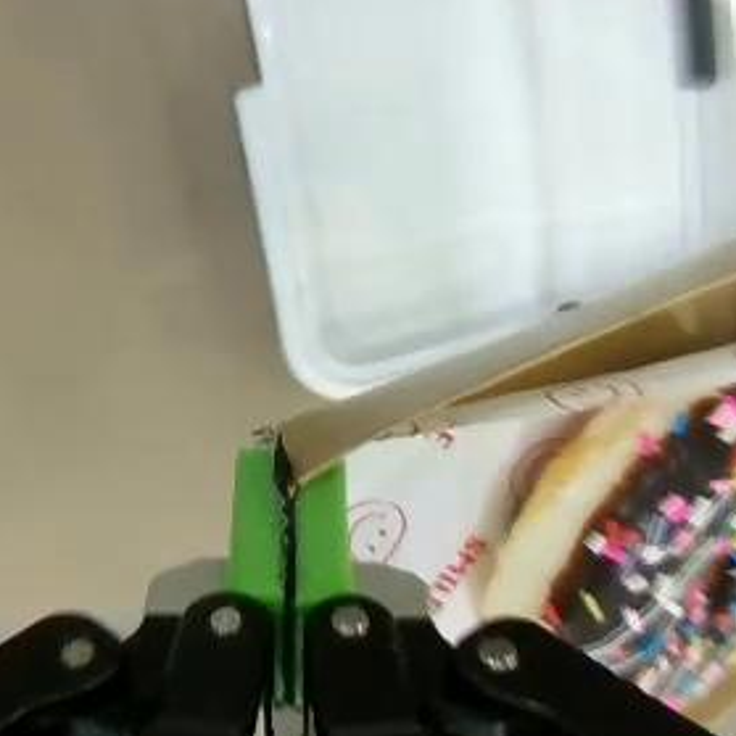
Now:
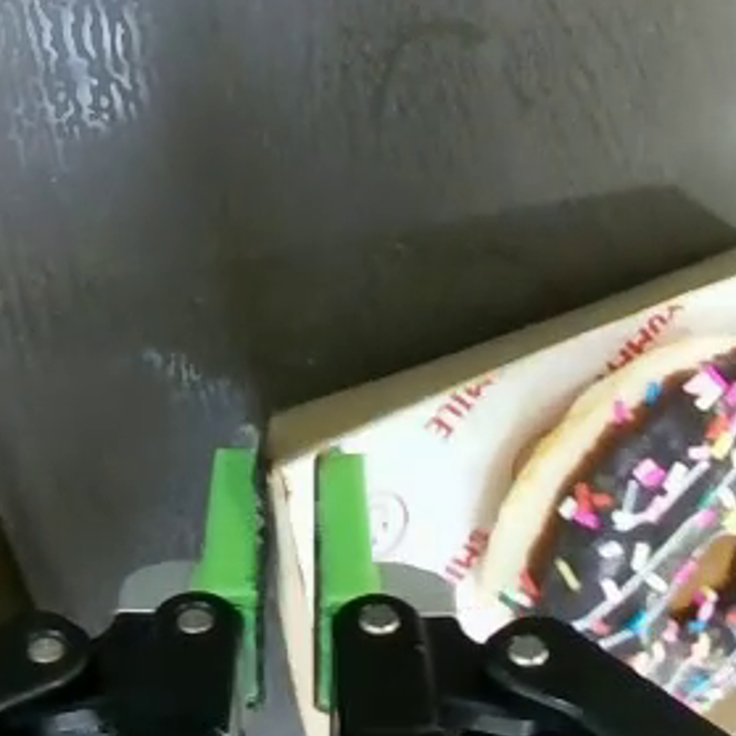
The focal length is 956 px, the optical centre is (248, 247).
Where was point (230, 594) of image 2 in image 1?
on the gripper
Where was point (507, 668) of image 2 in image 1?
on the gripper
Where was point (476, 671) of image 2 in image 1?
on the gripper
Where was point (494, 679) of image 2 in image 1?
on the gripper
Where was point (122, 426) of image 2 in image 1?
out of view
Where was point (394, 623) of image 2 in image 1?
on the gripper
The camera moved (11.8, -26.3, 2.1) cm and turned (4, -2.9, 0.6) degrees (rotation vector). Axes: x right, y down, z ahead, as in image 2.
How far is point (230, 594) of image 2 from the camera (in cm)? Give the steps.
Same point in image 1: it moves with the camera, so can't triangulate
Estimated depth ≈ 10.9 cm
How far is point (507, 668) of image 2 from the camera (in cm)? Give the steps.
Same point in image 1: it moves with the camera, so can't triangulate
Estimated depth ≈ 9.1 cm
